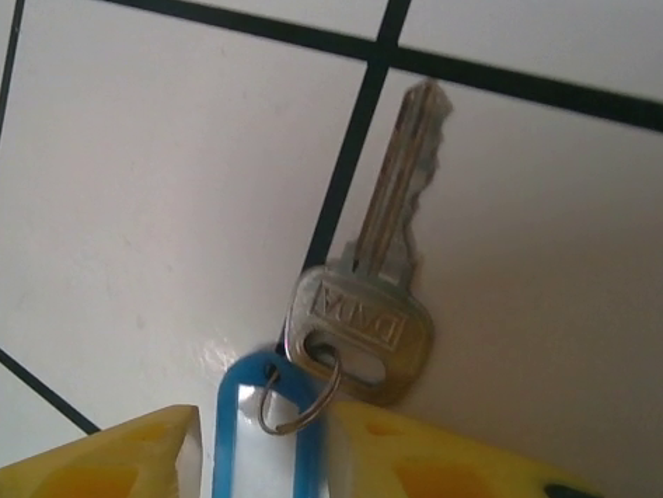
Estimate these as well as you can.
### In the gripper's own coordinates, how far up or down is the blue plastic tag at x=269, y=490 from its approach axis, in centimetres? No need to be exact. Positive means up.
-2

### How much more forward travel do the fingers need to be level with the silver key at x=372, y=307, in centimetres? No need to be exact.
1

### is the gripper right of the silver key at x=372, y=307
no

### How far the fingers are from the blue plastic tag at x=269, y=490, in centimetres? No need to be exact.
2

